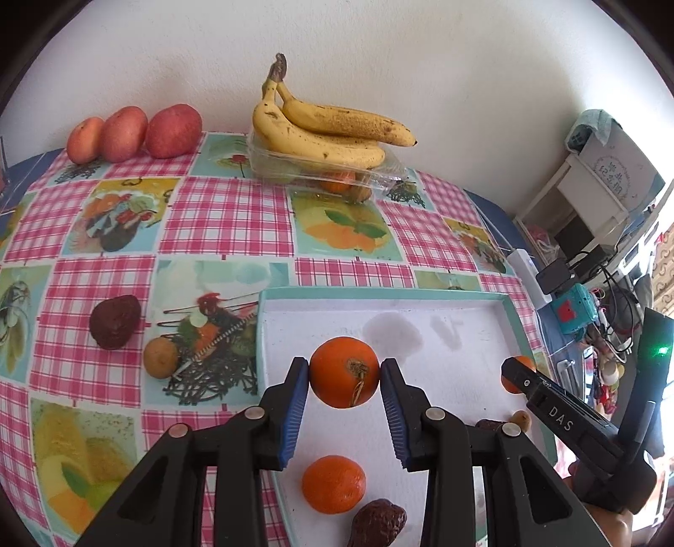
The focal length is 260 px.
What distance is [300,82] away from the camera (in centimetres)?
27.5

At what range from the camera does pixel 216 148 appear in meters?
0.281

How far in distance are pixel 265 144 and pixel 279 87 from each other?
0.255 ft

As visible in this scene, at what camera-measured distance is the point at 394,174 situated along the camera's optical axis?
0.275 meters

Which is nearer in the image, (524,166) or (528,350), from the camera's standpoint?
(528,350)

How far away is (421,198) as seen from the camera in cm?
38.6

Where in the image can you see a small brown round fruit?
(160, 358)

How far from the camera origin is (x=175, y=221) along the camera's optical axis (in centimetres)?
19.7

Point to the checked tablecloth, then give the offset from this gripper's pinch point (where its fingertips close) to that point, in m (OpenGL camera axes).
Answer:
(223, 219), offset (-0.110, 0.107, -0.087)

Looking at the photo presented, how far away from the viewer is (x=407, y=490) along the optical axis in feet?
0.493

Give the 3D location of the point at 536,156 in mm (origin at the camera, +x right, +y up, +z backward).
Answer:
(480, 345, -431)

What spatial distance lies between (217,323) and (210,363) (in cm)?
3.1

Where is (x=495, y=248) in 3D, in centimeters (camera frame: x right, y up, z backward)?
(28.0, 8.7, -40.5)

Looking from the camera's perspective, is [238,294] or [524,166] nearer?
[238,294]

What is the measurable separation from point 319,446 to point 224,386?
0.075 metres

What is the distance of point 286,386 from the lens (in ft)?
0.297

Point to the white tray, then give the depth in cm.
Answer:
(381, 293), 21.1 cm

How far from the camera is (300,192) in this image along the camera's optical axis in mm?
280

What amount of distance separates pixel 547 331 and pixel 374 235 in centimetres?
35.0

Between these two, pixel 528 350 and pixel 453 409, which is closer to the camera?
pixel 453 409
